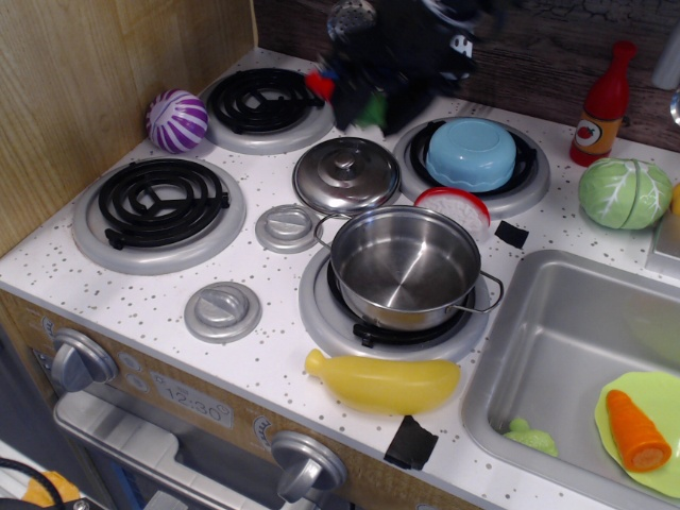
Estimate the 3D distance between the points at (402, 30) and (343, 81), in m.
0.047
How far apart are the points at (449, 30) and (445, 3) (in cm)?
2.0
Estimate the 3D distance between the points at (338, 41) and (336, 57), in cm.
1.1
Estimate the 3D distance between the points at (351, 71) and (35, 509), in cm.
28.0
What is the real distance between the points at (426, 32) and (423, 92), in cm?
5.3
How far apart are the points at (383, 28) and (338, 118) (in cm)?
6.1
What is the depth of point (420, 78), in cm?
41.4
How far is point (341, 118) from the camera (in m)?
0.413
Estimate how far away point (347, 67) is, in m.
0.389
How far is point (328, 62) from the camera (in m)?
0.380
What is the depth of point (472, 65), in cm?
41.3
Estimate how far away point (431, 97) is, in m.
0.411
